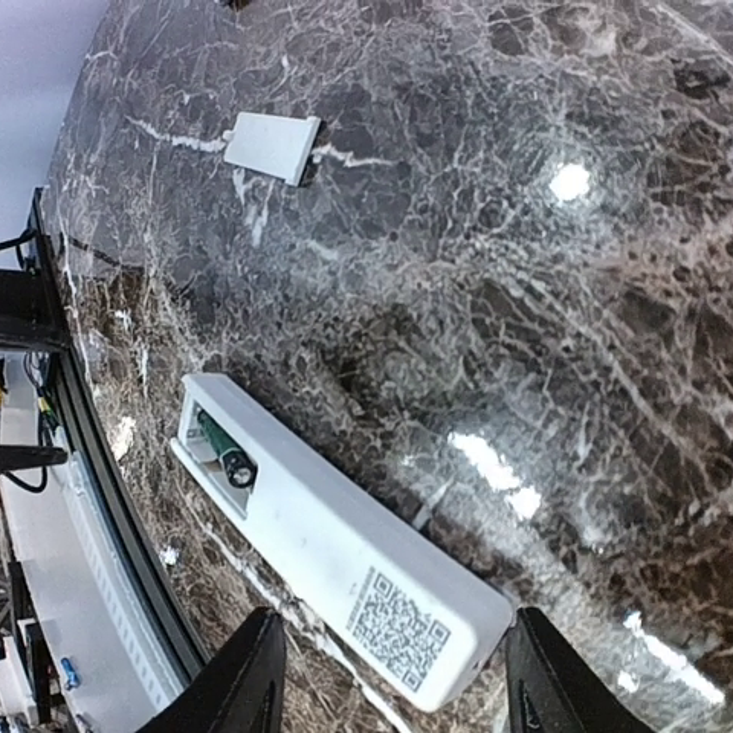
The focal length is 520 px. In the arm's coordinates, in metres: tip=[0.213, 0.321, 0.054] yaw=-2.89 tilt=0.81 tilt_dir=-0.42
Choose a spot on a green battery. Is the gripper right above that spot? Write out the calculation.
Green battery: pixel (238, 466)
Where the gripper would land: (481, 585)
Error right in the image ≈ -0.083 m
Error up in the image ≈ 0.021 m
Image right, in the arm's axes = (cos(yaw), sin(yaw)) = (cos(-2.89), sin(-2.89)) = (-0.969, -0.249)
Image up, in the arm's axes = (-sin(yaw), cos(yaw)) = (0.249, -0.969)
Move = error right × image right + error up × image up = -0.083 × (-0.969, -0.249) + 0.021 × (0.249, -0.969) = (0.086, 0.000) m
Goal = tip + move = (0.213, 0.321) + (0.086, 0.000) = (0.299, 0.321) m
Length of the move = √(0.086² + 0.000²) = 0.086 m
Lined up (within 0.02 m)? 0.086 ≥ 0.02, so no
